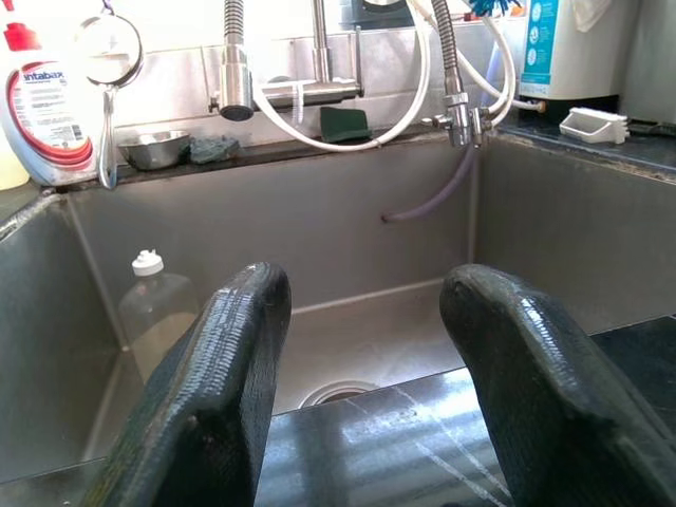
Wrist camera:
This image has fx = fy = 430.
Seen from the camera, which is farther off, pixel 260,419 or pixel 649,252? Answer: pixel 649,252
What's the depth to pixel 367,456? Answer: 104 millimeters
Going by depth from the camera, is pixel 508,21 the nearer one relative to pixel 343,466? Yes or no? Answer: no
